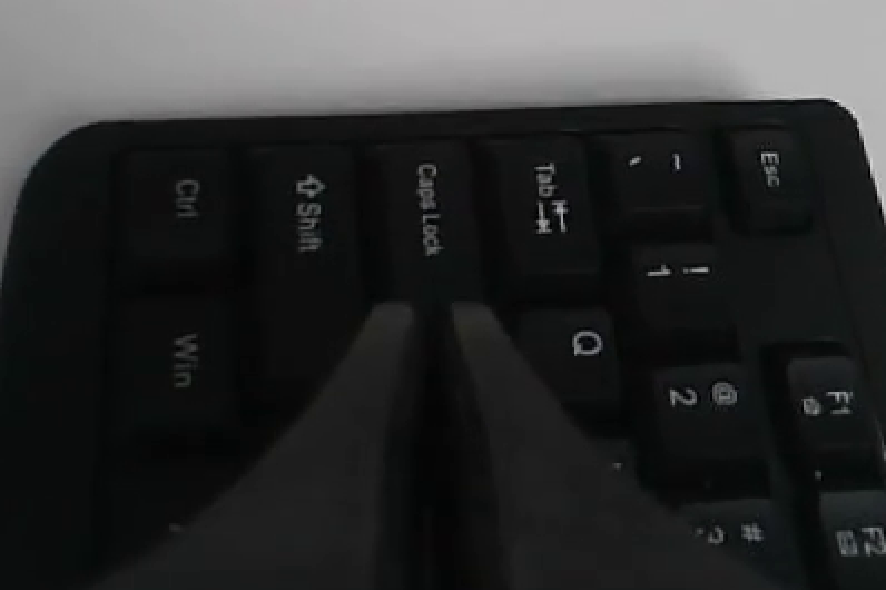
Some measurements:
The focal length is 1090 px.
1. Measure the sideways offset of the keyboard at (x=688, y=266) from the jaws. Answer in centimetres. No need to be exact. Count right as positive.
4
2. In this picture, how far from the camera is the keyboard in centimetres? No need to be exact.
17
